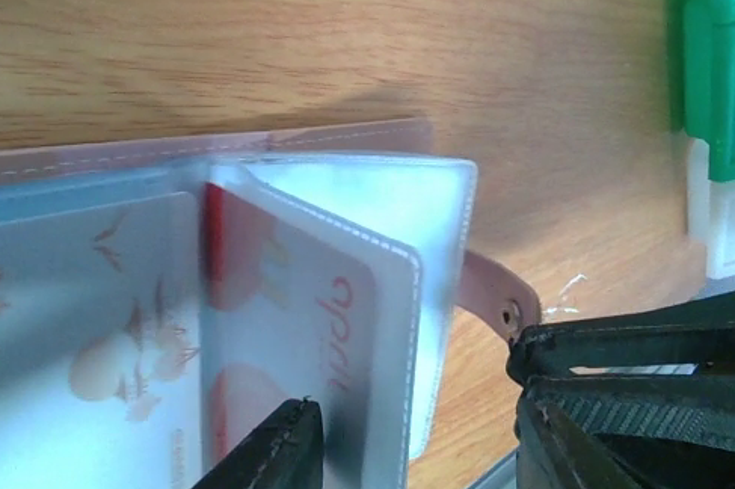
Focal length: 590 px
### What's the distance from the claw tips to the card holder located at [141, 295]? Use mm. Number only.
56

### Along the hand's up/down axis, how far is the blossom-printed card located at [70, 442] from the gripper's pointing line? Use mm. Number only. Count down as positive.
9

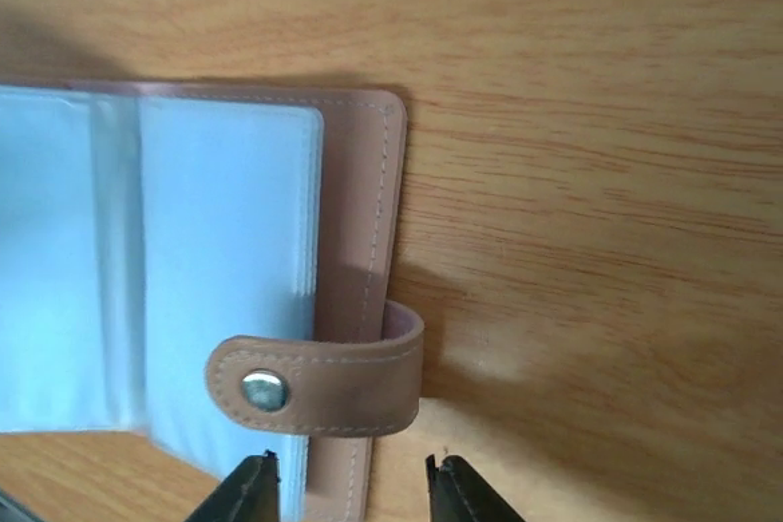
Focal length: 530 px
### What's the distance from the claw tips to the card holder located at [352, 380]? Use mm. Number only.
19

